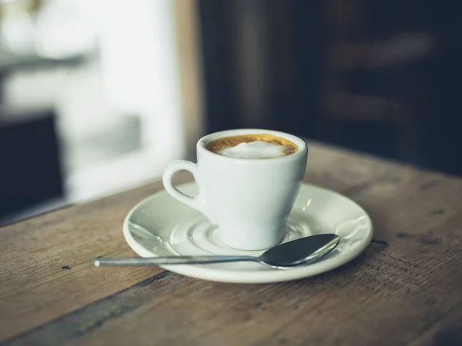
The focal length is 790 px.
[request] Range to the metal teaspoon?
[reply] approx. 42.1 cm
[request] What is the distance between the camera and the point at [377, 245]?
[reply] approx. 46.2 cm
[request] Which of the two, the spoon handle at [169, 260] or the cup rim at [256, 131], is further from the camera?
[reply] the cup rim
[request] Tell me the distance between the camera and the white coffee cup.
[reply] approx. 43.1 cm
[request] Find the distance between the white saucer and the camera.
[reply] approx. 46.4 cm
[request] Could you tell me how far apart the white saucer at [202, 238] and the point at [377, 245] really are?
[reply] approx. 10.3 cm
